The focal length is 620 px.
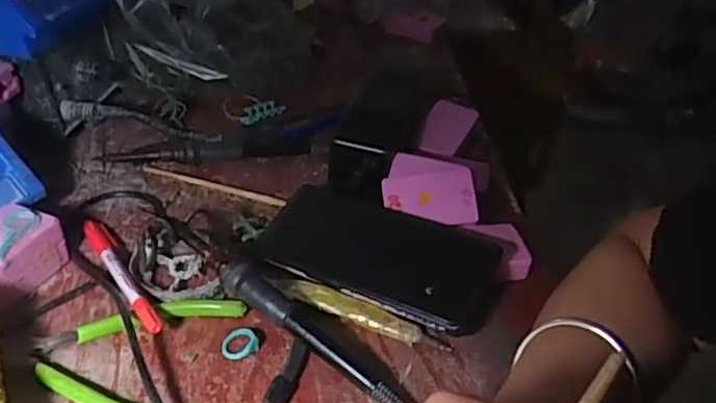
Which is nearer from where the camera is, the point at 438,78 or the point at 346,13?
the point at 438,78

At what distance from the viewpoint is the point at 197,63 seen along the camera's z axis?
1.953 ft

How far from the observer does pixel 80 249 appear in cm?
45.7

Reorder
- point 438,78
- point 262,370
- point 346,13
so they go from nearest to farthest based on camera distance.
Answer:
point 262,370
point 438,78
point 346,13

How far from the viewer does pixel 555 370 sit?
0.314 meters

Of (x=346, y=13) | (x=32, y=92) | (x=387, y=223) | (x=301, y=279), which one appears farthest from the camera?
(x=346, y=13)

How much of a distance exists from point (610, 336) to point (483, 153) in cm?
31.4

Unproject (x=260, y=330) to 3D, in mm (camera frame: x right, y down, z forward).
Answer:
(-63, 83, 401)

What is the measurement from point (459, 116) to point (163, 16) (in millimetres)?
289

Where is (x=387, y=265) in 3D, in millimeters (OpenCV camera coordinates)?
(22, 47, 459)

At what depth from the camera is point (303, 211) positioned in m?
0.482

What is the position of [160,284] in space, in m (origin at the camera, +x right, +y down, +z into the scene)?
(-0.139, 0.059, 0.438)

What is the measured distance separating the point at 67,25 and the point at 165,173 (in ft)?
0.540

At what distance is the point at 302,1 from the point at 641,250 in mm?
723

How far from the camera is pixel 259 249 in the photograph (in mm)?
464

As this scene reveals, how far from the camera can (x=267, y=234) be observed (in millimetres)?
466

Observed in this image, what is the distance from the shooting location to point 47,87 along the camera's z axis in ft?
1.748

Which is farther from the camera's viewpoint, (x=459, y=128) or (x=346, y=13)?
(x=346, y=13)

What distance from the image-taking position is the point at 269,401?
0.350 metres

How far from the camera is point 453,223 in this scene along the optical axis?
1.541 ft

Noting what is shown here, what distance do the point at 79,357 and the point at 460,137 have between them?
358mm

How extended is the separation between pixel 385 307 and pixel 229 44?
11.91 inches

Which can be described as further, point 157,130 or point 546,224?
point 546,224
